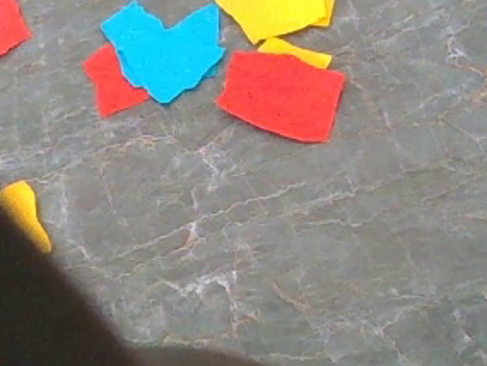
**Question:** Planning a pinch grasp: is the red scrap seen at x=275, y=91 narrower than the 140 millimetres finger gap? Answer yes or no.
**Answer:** Yes.

